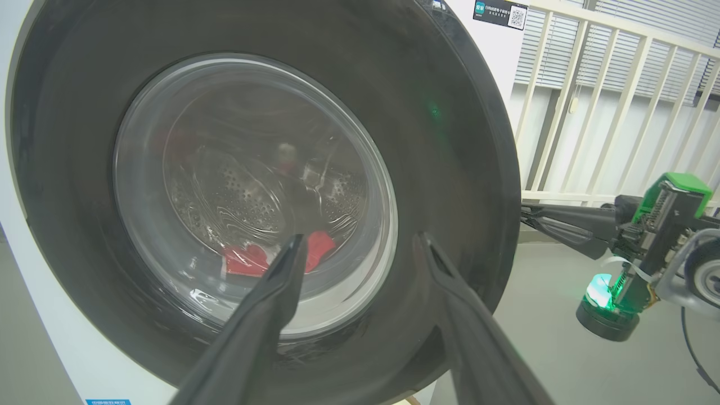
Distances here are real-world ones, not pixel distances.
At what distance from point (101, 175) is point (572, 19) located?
1.792 m

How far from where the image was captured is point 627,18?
1.293 meters

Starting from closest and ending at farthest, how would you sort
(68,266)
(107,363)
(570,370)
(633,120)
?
1. (68,266)
2. (107,363)
3. (570,370)
4. (633,120)

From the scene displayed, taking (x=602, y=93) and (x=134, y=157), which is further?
(x=602, y=93)

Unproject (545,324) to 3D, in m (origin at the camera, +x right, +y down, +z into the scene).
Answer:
(0.590, 0.342, 0.866)

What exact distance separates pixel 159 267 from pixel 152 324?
0.069 metres

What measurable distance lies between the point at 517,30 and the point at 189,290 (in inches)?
20.05

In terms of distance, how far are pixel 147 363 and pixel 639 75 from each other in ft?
6.894

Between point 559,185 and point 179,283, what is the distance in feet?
6.280

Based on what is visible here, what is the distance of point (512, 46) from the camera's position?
12.27 inches

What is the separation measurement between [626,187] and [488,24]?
1.908m

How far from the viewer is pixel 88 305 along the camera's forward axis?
299 millimetres

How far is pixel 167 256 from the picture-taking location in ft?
1.131

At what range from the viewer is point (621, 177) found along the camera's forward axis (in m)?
1.550

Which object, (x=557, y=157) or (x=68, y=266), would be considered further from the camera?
(x=557, y=157)

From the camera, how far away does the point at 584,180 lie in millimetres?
1552

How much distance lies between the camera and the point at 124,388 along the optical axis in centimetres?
39.9

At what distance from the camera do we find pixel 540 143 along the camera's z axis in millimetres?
1514

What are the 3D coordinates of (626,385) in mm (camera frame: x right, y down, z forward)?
(674, 427, 659)

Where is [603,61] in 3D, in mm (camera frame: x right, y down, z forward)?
(1195, -779, 1288)

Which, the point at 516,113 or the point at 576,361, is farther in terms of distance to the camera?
the point at 516,113

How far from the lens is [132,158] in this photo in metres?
0.293

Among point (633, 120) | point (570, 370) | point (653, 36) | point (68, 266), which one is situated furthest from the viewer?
point (633, 120)
